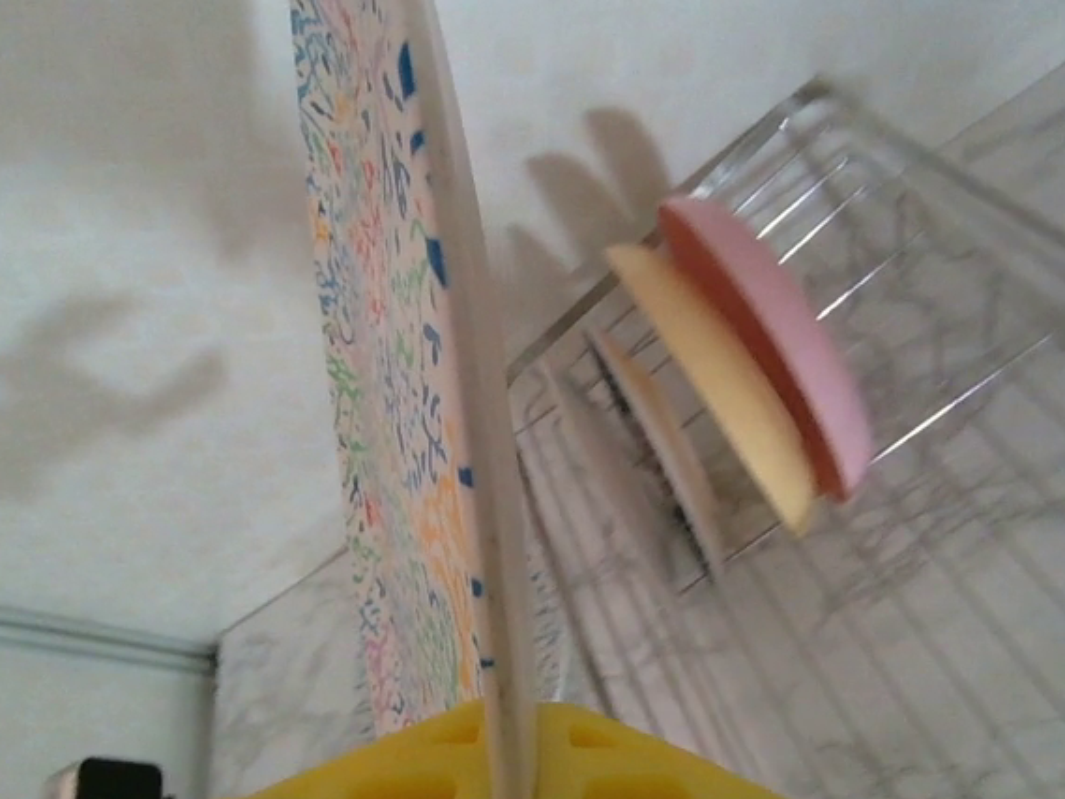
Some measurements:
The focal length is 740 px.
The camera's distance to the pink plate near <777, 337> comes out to 32 cm.
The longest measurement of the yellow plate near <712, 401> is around 16 cm.
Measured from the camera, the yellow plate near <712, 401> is 34 cm away.
